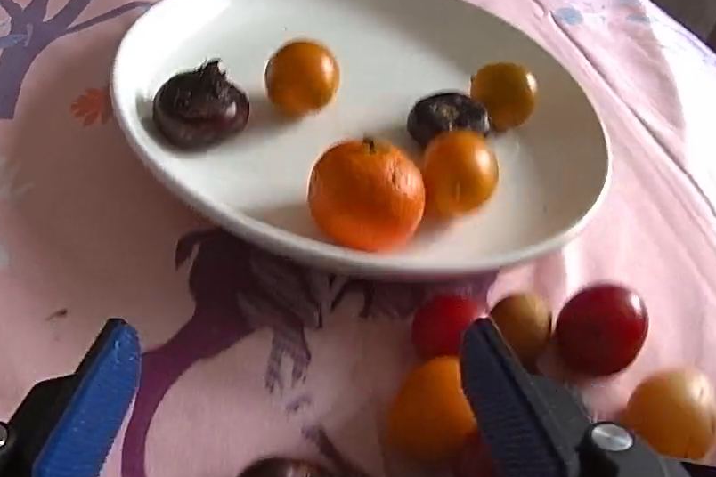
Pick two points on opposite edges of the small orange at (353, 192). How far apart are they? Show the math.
Actual span ≈ 4.4 cm
Edges: (309, 185), (424, 204)
Span in the image = sqrt((424 - 309)^2 + (204 - 185)^2) = 117 px
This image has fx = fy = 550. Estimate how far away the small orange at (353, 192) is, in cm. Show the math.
Depth = focal length * actual span / span in the image = 550 * 4.4 / 117 = 20.7 cm
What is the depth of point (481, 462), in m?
0.122
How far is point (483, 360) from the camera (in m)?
0.103
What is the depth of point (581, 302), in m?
0.186
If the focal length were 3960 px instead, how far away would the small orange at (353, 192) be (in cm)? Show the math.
Depth = focal length * actual span / span in the image = 3960 * 4.4 / 117 = 148.9 cm
